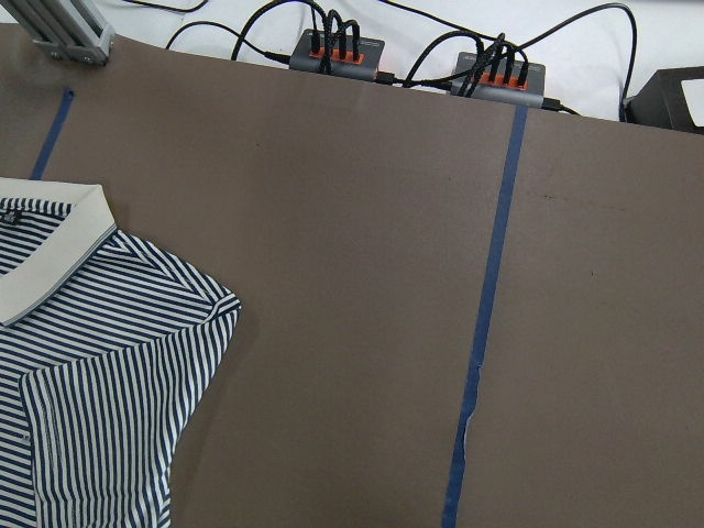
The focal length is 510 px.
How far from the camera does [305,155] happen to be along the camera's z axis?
43.8 cm

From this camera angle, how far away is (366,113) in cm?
44.4

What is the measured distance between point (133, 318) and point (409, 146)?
26.8 cm

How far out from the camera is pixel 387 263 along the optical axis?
0.409 meters

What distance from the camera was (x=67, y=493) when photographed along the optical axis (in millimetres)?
372

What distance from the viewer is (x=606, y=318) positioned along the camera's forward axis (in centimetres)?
38.7

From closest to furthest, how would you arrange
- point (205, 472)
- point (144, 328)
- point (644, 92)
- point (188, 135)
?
point (205, 472) < point (144, 328) < point (188, 135) < point (644, 92)

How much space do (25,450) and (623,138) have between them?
21.05 inches

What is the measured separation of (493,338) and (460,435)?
0.076 metres

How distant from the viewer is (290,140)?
1.450 feet

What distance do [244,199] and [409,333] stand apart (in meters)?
0.178

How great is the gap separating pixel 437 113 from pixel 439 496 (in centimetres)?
30.6

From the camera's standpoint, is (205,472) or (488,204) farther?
(488,204)

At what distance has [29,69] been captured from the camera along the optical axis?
0.476 meters

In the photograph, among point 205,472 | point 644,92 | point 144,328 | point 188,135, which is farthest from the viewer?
point 644,92

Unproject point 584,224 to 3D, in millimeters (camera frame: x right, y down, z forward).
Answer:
(185, -30, 407)

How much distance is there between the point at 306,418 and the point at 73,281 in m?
0.225

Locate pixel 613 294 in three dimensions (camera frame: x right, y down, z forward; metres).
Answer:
(0.200, 0.025, 0.391)

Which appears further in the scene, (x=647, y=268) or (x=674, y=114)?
(x=674, y=114)

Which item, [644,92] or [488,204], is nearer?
[488,204]

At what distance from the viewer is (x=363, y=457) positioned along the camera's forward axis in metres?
0.372

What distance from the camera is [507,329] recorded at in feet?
1.277

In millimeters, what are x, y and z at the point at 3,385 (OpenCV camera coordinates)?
(-276, 97, 399)
